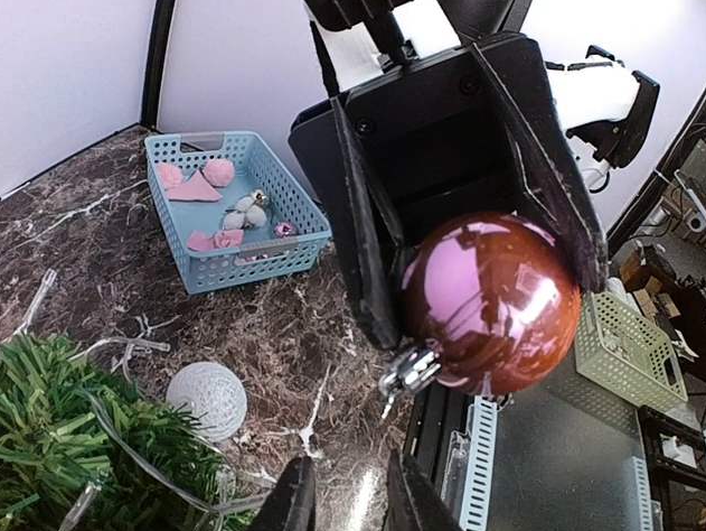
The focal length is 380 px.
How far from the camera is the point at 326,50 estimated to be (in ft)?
0.449

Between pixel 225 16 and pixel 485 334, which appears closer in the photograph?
pixel 485 334

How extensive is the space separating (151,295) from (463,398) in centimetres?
43.5

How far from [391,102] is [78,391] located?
0.477ft

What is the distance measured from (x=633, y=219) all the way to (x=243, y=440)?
28.90 inches

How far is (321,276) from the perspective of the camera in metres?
0.574

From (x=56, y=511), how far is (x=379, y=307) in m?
0.126

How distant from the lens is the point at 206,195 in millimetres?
600

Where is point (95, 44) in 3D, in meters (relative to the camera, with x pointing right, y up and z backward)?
(-0.465, 0.403, -0.507)

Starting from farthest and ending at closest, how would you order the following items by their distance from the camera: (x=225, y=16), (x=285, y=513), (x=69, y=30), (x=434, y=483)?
1. (x=225, y=16)
2. (x=69, y=30)
3. (x=434, y=483)
4. (x=285, y=513)

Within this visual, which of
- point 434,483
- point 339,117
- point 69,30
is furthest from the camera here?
point 69,30

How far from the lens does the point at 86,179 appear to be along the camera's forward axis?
0.538m

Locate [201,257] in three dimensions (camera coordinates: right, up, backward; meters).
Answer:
(-0.168, 0.009, -0.404)

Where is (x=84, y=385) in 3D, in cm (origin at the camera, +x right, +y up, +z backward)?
(-9.3, -4.2, -10.6)

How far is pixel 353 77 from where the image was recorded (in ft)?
0.462

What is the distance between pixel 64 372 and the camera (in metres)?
0.101

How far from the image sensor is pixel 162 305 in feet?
1.429

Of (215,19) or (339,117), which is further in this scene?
(215,19)

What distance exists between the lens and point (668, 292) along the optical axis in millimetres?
2735

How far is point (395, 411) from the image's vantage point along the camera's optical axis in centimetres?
44.5

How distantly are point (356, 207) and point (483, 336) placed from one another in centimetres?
4.4

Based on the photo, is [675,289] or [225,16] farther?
[675,289]

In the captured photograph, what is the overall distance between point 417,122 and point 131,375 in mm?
386
